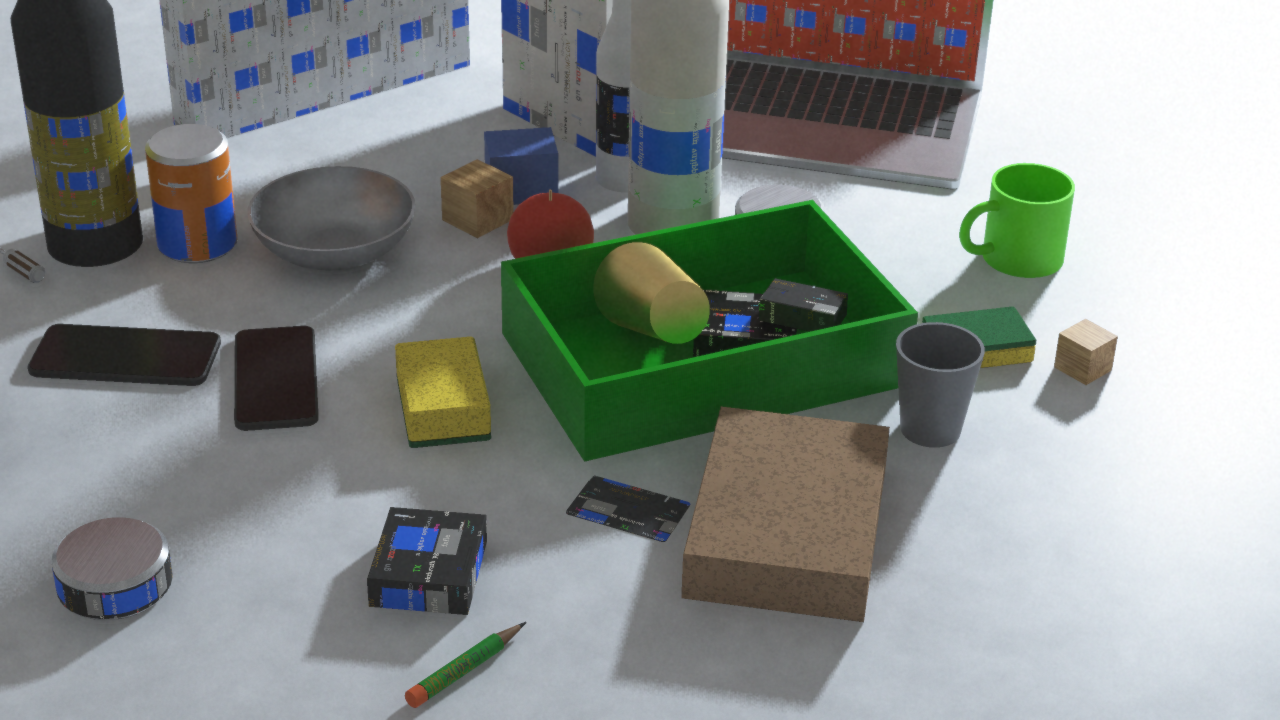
Estimate the camera's range to the card at (628, 508). Give it in m.
=> 1.70 m.
Estimate how far from the lens the can at (112, 568) is. Give it in m.
=> 1.58 m.
Estimate depth: the cup at (650, 294). Give it in m.
=> 1.79 m.
Tell me the distance between the camera and the spot at pixel (847, 342). Give it in m.
=> 1.79 m.
